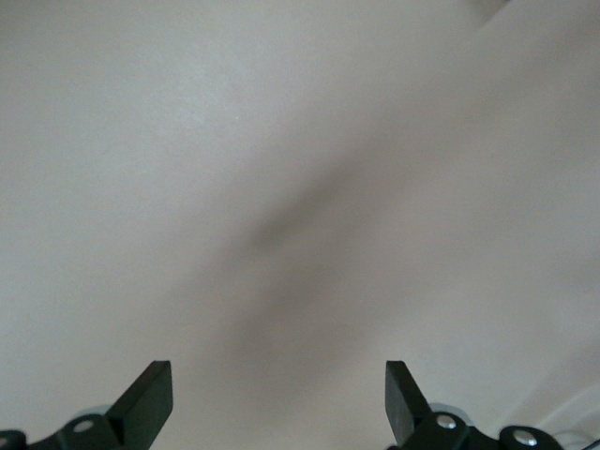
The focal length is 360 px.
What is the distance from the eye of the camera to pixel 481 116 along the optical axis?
0.465 metres

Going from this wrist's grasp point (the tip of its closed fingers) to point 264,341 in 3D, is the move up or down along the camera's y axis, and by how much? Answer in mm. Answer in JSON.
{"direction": "down", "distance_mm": 90}

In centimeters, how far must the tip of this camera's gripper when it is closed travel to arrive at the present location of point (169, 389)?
4.8

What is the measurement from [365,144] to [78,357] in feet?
1.465

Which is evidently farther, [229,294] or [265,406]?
[265,406]

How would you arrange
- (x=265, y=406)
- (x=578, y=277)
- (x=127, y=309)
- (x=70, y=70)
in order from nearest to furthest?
(x=70, y=70) → (x=127, y=309) → (x=265, y=406) → (x=578, y=277)

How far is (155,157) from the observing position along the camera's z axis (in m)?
0.410

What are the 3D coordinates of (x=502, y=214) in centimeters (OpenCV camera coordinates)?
(28.0, -2.1, 50.6)

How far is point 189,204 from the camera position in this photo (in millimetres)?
429

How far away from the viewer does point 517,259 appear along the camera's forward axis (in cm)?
52.9

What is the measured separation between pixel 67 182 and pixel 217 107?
0.185 metres

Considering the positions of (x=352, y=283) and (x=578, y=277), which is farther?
(x=578, y=277)

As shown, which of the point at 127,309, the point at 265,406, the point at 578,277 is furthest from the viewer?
the point at 578,277

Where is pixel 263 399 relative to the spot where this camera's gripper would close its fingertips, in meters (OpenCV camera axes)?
(-0.045, 0.181, 0.350)

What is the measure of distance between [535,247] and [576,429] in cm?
37.6

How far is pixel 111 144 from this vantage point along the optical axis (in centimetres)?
39.9

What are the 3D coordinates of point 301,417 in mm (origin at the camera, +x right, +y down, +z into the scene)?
(-2, 278, 533)

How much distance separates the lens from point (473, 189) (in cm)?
48.9

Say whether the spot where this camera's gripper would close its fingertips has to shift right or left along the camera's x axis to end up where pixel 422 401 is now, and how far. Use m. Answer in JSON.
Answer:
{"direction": "right", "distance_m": 0.049}

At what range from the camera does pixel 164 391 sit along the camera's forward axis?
14.4 centimetres

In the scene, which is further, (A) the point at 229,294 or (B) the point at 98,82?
(A) the point at 229,294

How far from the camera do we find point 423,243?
19.52 inches

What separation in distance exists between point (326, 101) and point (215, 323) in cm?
31.2

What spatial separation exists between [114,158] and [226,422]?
0.383m

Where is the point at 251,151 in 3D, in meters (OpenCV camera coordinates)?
(-0.060, -0.091, 0.427)

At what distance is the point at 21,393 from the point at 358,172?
0.504 m

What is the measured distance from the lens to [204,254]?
44.7 centimetres
